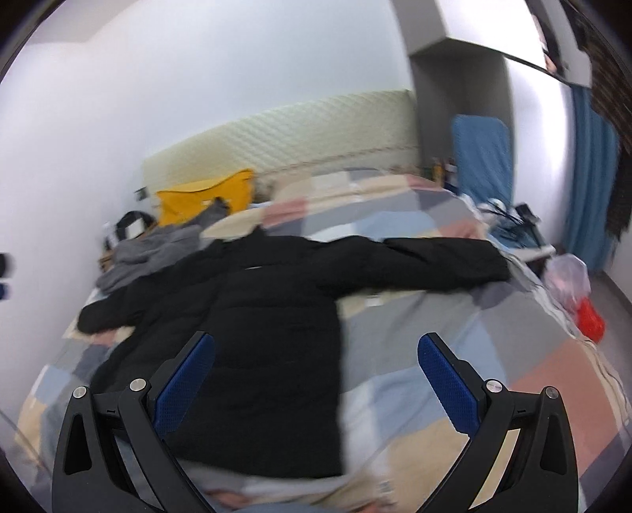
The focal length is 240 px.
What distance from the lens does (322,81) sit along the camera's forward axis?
3.602 ft

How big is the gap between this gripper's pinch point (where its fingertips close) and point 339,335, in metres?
0.30

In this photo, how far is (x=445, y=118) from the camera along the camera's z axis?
3.665 feet

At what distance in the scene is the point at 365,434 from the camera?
262 mm

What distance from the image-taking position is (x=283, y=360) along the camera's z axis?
37.6 centimetres

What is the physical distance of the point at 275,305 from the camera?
0.50 metres

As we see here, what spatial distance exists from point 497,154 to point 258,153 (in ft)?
4.17

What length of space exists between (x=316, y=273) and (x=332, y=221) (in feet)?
1.12

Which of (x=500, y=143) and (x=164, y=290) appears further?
(x=500, y=143)

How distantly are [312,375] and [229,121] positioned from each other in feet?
4.49

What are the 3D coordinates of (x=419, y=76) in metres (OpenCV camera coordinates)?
(0.617, -1.083, 0.989)

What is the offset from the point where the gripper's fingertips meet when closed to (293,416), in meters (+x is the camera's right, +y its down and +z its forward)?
(-0.027, 0.167, 0.146)

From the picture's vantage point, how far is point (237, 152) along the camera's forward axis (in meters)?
1.24

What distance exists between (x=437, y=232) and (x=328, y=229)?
354mm

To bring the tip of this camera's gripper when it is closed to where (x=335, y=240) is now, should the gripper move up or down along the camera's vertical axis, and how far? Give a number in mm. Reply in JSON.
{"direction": "up", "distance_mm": 94}

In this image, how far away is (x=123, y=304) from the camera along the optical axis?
596 millimetres

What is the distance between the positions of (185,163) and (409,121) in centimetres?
135.2

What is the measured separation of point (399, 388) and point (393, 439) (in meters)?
0.09

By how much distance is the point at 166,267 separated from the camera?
70.8 cm

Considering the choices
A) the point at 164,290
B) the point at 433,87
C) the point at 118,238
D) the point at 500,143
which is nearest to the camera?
the point at 164,290

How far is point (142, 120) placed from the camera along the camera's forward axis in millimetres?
1142

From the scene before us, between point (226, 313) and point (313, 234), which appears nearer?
point (226, 313)

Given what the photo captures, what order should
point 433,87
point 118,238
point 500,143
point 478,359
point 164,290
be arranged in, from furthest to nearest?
point 118,238
point 433,87
point 500,143
point 164,290
point 478,359

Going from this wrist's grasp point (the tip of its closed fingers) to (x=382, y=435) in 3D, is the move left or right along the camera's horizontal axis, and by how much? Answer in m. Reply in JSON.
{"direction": "right", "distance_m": 0.093}

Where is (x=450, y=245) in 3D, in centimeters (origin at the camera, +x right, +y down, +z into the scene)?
(32.2, -4.2, 50.4)

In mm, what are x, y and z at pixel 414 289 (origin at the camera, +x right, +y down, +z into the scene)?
(213, 55, 480)

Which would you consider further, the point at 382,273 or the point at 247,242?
the point at 247,242
